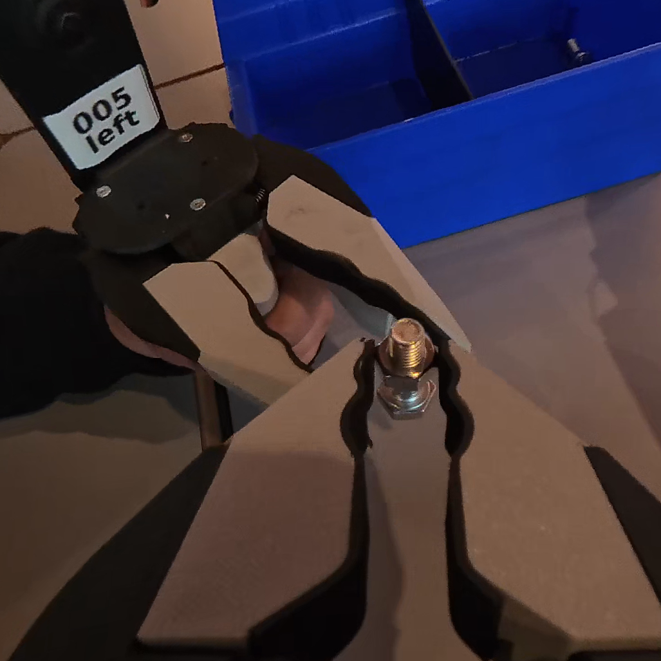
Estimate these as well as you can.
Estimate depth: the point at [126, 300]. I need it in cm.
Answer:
20 cm
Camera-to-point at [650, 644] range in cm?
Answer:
5 cm
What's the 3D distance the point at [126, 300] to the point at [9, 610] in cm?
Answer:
22 cm
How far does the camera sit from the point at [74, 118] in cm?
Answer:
21 cm
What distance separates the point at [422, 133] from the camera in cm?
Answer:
28 cm
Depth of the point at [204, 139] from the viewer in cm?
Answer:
24 cm
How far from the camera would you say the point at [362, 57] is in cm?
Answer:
46 cm
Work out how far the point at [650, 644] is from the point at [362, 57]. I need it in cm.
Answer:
48 cm
